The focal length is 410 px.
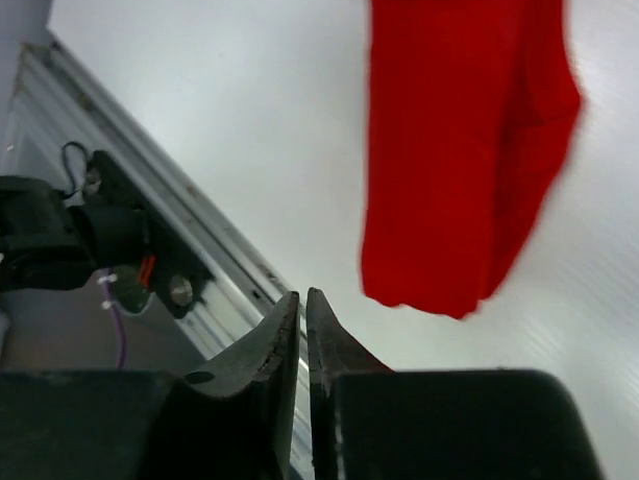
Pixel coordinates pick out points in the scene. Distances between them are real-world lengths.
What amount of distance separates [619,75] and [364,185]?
0.484ft

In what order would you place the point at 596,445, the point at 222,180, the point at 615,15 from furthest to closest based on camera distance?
1. the point at 222,180
2. the point at 596,445
3. the point at 615,15

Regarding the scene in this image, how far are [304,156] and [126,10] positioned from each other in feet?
0.80

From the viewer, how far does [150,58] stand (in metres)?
0.38

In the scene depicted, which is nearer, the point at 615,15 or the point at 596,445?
the point at 615,15

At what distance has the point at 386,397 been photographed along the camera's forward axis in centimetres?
3.2

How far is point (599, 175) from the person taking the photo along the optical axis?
21.0 cm

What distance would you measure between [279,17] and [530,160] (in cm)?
20.0

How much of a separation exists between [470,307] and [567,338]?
0.05m

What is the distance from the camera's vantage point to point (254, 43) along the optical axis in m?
0.31

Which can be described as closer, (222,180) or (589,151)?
(589,151)

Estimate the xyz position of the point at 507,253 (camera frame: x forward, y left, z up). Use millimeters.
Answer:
(237, -108, -8)

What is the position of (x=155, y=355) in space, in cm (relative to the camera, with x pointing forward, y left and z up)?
(43.4, 17.4, -12.3)

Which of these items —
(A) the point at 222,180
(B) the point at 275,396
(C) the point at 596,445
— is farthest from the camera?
(A) the point at 222,180

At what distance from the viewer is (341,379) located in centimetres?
3.4

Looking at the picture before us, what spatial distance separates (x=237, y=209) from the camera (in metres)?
0.35

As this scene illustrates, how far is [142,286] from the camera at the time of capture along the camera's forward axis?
42.0 centimetres

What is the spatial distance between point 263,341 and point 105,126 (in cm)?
41.9

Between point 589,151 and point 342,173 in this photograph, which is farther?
point 342,173

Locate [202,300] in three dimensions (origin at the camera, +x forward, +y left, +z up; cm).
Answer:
(37.3, 10.6, -5.5)

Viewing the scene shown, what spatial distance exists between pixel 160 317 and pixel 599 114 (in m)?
0.40

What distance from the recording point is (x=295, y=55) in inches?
11.64

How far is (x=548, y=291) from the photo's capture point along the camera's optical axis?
230mm
